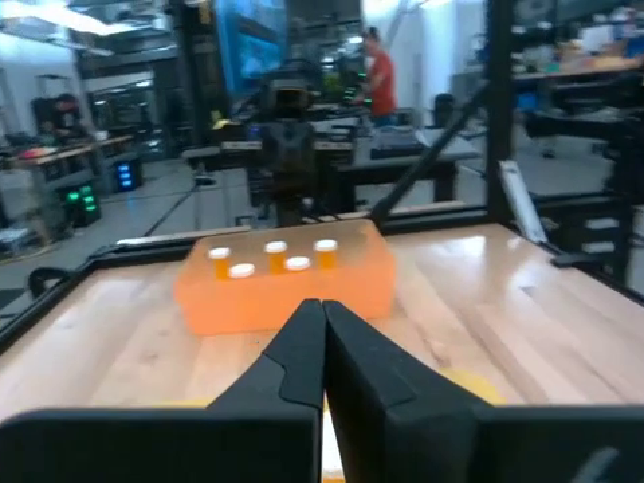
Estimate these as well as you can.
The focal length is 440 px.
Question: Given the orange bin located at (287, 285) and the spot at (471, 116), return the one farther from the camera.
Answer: The spot at (471, 116) is further away.

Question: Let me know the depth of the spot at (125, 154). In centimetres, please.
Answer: 509.3 centimetres.

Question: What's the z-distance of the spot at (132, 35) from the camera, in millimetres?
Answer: Close to 4673 millimetres.

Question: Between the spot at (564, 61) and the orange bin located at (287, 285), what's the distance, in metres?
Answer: Best guess: 4.810 metres.

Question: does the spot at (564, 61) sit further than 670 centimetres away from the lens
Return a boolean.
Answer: false

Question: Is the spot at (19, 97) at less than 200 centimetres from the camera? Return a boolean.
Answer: false

